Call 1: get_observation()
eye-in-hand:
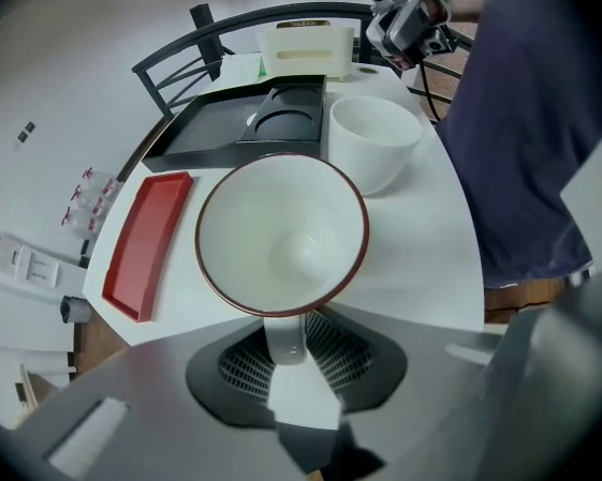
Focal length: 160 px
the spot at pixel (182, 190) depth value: 6.9 inches.
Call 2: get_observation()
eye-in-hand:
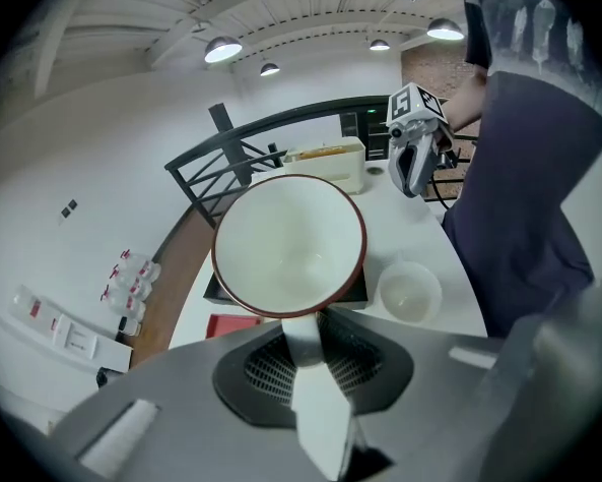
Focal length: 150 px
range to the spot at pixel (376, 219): 13.4 inches.
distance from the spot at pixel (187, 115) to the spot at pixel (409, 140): 134.9 inches.
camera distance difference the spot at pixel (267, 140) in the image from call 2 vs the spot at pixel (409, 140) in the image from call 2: 123.6 inches.
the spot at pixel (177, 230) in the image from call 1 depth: 6.7 inches.
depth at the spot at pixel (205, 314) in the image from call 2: 11.1 inches.
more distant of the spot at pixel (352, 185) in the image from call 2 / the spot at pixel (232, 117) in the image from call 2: The spot at pixel (232, 117) in the image from call 2.
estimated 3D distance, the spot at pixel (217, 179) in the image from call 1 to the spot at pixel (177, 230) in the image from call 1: 3.4 inches.
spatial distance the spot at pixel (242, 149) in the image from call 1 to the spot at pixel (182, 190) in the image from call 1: 4.0 inches.
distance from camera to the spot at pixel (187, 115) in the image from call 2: 73.2 inches.
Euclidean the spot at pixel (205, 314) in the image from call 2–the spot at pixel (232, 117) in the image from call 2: 171.3 inches.
